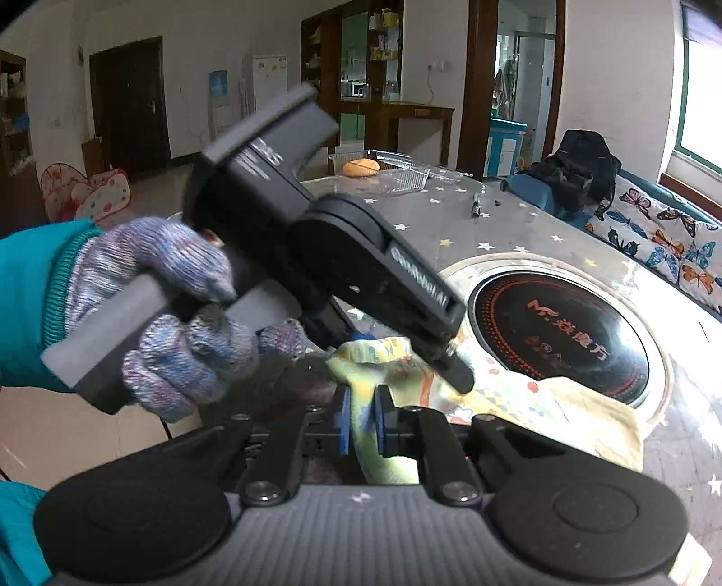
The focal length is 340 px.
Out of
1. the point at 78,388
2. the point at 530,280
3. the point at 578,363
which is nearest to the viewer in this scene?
the point at 78,388

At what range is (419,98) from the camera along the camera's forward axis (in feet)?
8.756

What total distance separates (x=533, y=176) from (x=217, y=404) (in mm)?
1662

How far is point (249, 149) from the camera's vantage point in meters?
0.125

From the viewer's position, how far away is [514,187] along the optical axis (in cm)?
139.1

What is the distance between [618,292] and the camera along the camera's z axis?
1.263ft

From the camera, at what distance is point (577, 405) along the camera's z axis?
230 millimetres

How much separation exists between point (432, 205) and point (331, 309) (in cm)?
45.4

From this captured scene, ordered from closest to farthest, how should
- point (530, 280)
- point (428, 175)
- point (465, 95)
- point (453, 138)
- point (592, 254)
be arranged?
point (530, 280) < point (592, 254) < point (428, 175) < point (465, 95) < point (453, 138)

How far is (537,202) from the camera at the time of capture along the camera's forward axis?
4.341 feet

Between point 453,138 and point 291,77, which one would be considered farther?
point 291,77

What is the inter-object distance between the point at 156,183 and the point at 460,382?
4.678m

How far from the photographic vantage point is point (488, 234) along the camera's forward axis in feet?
1.652

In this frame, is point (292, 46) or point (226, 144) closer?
point (226, 144)

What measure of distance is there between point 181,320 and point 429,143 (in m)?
3.192

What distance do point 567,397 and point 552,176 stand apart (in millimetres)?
1510

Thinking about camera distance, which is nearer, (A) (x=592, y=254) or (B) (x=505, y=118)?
(A) (x=592, y=254)

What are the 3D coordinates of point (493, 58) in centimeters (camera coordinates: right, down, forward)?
(110.2, -211.9, 202.9)

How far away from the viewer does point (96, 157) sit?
3010mm

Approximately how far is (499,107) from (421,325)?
4.436 m

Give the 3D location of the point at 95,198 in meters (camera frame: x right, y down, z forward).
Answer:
(-2.744, -1.175, 2.480)

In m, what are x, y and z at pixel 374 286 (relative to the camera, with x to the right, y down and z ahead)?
(0.006, -0.011, 0.145)

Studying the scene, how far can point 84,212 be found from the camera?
7.847 feet
